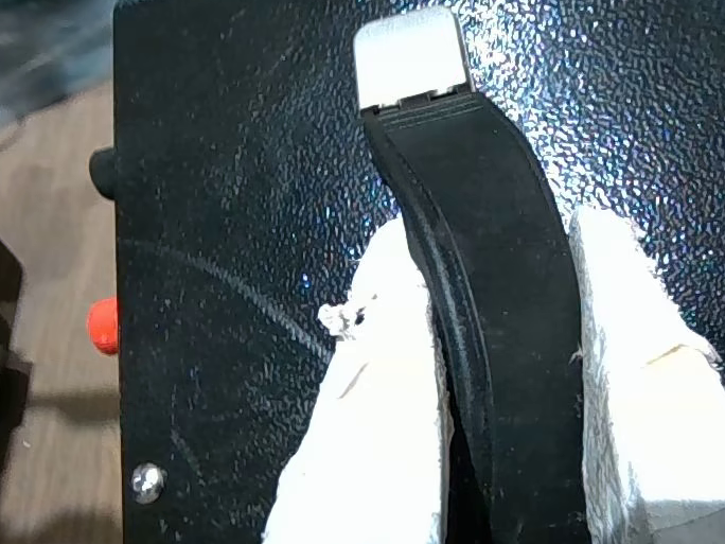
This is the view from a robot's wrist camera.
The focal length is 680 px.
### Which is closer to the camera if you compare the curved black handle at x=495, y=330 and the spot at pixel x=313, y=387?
curved black handle at x=495, y=330

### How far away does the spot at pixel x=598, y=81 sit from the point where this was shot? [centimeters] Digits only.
13.3

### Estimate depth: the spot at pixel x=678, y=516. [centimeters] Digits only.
7.1

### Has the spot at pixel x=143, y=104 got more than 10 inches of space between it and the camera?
No

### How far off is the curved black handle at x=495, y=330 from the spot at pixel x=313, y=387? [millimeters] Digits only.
46

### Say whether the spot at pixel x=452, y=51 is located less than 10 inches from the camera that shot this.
Yes

